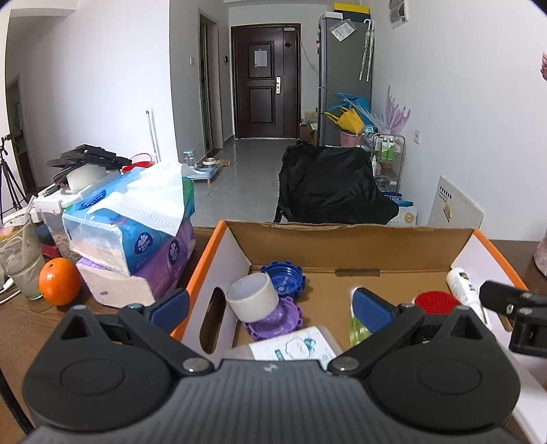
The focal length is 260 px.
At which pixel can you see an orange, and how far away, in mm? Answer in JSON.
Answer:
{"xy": [59, 286], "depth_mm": 226}

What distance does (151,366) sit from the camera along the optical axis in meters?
0.05

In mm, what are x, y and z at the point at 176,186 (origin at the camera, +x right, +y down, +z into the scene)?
(-97, -41, 244)

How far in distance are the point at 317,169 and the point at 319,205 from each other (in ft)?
0.63

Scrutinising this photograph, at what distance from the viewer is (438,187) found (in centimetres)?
116.0

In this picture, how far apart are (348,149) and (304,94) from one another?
10.750 ft

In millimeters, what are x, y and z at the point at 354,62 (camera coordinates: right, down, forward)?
(874, -1750, 2190)

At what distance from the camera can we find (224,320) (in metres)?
0.22

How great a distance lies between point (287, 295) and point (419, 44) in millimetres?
1807

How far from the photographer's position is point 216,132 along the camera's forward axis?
11.698ft

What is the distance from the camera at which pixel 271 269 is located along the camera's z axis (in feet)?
0.93

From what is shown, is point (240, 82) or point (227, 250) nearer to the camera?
point (227, 250)

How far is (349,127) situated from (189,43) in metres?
2.05

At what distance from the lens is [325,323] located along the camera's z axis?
24.5 centimetres

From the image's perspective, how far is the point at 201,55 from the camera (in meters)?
2.77

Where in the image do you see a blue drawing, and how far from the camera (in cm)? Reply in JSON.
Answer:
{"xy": [294, 345], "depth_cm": 17.6}

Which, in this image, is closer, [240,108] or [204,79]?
[204,79]

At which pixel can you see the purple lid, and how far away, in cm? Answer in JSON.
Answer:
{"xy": [276, 320], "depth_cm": 22.4}

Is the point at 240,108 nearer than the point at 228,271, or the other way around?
the point at 228,271

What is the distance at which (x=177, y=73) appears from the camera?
2.16 meters

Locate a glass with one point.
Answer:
(20, 266)

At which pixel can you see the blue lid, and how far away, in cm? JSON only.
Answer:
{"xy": [283, 276], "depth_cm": 27.7}

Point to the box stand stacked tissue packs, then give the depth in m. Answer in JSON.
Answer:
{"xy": [133, 232], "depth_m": 0.203}
